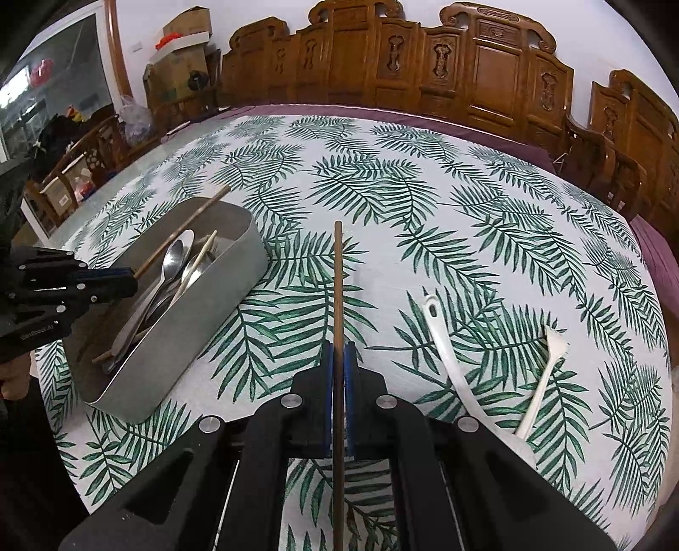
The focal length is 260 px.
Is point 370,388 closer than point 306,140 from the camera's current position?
Yes

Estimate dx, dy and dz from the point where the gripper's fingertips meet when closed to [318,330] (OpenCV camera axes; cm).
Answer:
(-1.6, -0.3, 6.5)

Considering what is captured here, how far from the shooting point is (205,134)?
61.8 cm

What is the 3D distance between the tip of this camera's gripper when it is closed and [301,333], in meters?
0.07

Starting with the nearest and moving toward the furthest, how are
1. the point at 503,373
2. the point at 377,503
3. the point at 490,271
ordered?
the point at 377,503, the point at 503,373, the point at 490,271

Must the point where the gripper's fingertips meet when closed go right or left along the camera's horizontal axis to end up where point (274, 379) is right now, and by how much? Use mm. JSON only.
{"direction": "left", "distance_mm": 46}

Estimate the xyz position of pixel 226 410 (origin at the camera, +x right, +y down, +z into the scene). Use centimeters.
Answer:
(-7.8, 8.7, 15.6)

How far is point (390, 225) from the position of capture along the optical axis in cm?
26.7

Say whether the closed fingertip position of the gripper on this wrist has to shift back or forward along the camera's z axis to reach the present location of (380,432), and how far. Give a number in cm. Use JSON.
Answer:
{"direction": "back", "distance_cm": 5.8}

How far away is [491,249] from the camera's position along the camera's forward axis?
239mm

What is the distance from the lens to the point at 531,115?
0.68 meters

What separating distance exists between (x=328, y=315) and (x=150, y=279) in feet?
0.67

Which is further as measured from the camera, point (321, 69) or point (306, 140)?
point (321, 69)

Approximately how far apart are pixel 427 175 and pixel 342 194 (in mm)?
134

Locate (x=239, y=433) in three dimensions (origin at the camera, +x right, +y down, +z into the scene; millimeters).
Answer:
(-31, 47, 69)

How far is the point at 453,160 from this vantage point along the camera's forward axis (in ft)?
1.22

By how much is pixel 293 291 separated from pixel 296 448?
0.16 metres

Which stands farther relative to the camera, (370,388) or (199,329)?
(199,329)

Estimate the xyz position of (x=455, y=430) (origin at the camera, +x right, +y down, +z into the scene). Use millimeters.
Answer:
(35, 44, 64)

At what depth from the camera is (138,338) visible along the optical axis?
7.36 inches

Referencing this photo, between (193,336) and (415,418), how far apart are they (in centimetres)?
16.8

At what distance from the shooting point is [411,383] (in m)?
0.16

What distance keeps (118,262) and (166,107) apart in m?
1.84

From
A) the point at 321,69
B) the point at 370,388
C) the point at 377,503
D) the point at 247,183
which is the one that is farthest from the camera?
the point at 321,69

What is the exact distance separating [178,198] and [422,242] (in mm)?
373

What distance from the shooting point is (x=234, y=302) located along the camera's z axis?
20.5cm

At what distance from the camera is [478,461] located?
0.165ft
